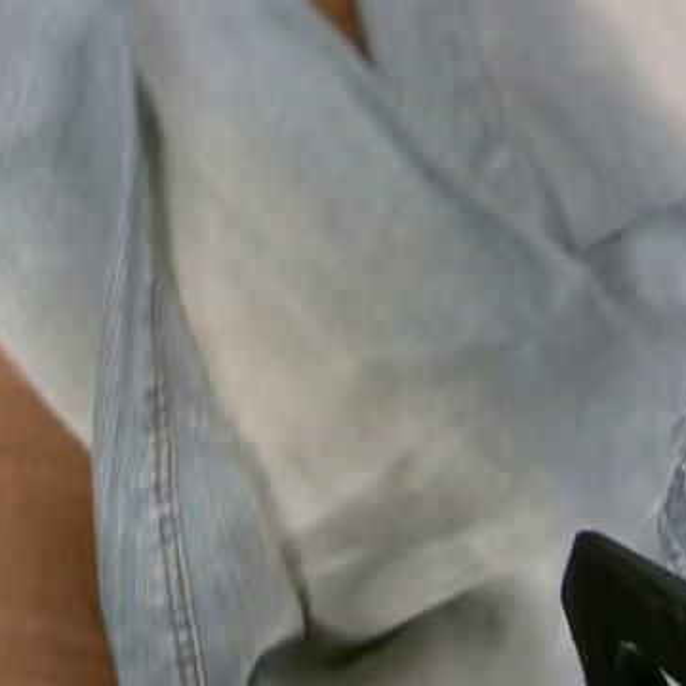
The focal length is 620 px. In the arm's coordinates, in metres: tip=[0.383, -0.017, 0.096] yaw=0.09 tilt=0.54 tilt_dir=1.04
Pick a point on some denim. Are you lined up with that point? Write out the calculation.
Denim: pixel (429, 305)
Spot straight below the gripper: (158, 442)
Offset right in the image ≈ 0.100 m
Offset up in the image ≈ 0.045 m
Image right, in the arm's axes = (cos(yaw), sin(yaw)) = (cos(0.09), sin(0.09)) = (0.996, 0.090)
Image up, in the arm's axes = (-sin(yaw), cos(yaw)) = (-0.090, 0.996)
Move = offset right × image right + offset up × image up = 0.100 × (0.996, 0.090) + 0.045 × (-0.090, 0.996) = (0.096, 0.054) m
Goal = tip + move = (0.383, -0.017) + (0.096, 0.054) = (0.479, 0.037) m
Distance to move = √(0.096² + 0.054²) = 0.110 m
Lined up (within 0.02 m)? 0.110 ≥ 0.02, so no
